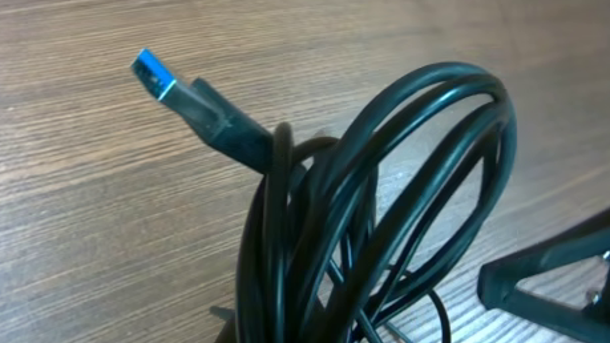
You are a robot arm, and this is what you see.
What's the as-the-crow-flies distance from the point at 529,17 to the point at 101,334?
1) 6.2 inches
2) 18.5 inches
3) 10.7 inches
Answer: 2)
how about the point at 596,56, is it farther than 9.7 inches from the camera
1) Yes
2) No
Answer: 1)
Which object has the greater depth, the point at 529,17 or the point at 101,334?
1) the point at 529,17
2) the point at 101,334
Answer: 1)
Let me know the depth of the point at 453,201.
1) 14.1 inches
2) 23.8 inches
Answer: 1)
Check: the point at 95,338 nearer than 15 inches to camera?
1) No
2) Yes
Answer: 2)
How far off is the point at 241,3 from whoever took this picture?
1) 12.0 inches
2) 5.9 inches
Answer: 1)
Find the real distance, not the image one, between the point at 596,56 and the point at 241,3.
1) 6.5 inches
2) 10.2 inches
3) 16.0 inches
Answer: 3)
